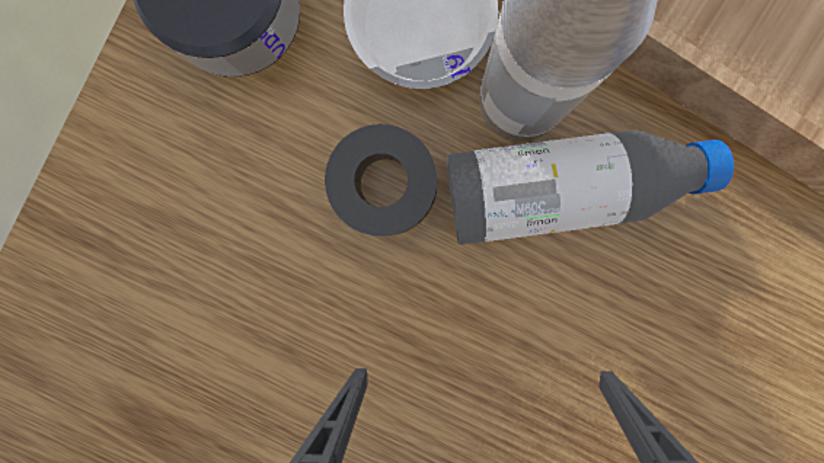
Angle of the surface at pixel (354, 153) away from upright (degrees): 89°
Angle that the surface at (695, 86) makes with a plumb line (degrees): 0°
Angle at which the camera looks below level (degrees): 86°
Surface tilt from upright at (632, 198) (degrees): 59°
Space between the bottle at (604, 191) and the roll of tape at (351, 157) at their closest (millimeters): 7 mm
